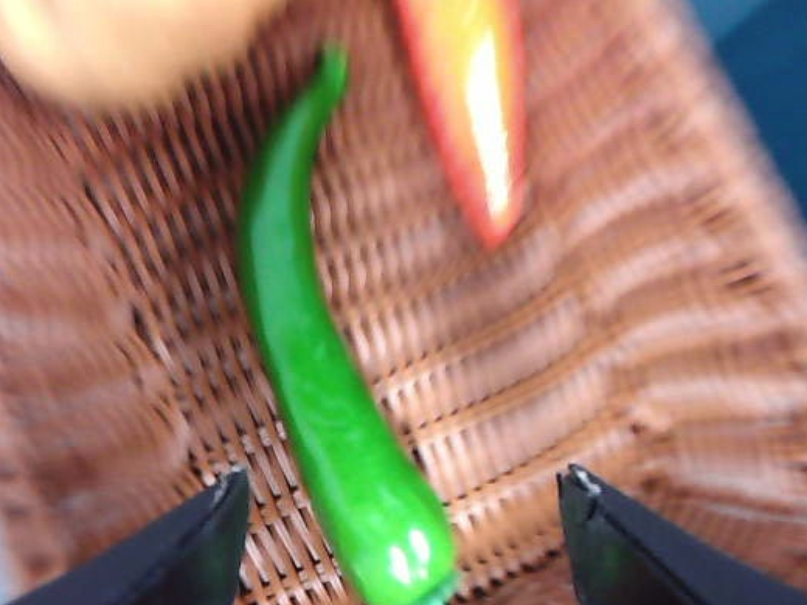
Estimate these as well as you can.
gripper-frame in-plane end effector move to the potato	left: 0.080 m and up: 0.082 m
the pepper at pixel [380, 514] left/right from fingers	left: 0.007 m
gripper approach offset of the brown wicker basket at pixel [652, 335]	0.090 m
